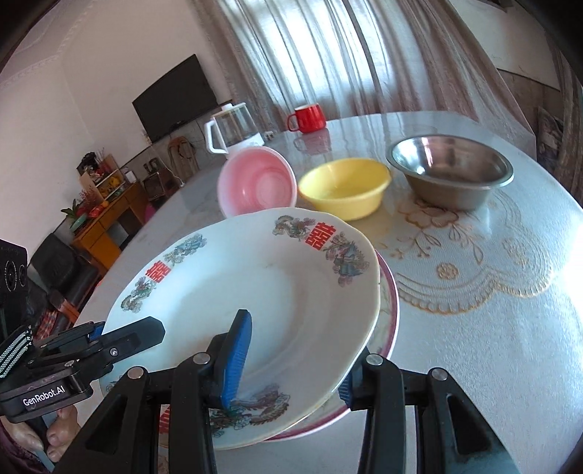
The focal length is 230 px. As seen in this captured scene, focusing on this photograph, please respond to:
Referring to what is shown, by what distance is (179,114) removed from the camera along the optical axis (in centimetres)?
183.4

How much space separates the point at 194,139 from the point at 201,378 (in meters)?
2.434

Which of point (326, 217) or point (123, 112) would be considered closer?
point (326, 217)

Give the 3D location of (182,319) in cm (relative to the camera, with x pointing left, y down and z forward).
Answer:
(8.3, 6.2, 14.9)

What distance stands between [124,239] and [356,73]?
3328mm

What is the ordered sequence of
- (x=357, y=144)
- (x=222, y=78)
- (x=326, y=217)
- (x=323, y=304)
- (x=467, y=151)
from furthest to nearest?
(x=222, y=78) → (x=357, y=144) → (x=467, y=151) → (x=326, y=217) → (x=323, y=304)

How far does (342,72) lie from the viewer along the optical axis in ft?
4.426

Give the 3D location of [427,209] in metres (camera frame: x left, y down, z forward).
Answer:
(-0.160, -0.035, 0.232)

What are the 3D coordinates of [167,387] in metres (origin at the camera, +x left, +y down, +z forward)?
(0.044, 0.051, 0.057)

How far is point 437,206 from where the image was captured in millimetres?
226

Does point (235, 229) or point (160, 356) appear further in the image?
point (235, 229)

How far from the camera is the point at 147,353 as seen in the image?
121 millimetres

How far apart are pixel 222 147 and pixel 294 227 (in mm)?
572

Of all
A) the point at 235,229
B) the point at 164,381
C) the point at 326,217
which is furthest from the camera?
the point at 235,229

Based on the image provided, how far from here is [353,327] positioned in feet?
0.282

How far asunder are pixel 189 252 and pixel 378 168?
0.779 feet

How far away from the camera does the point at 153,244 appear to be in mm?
406

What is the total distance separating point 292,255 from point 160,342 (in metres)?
0.119

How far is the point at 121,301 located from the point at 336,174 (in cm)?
28.1

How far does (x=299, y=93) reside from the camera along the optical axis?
1538mm

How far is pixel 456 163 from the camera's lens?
0.780 feet

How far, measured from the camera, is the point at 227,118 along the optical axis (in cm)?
58.4

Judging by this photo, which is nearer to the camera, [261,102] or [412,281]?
[412,281]
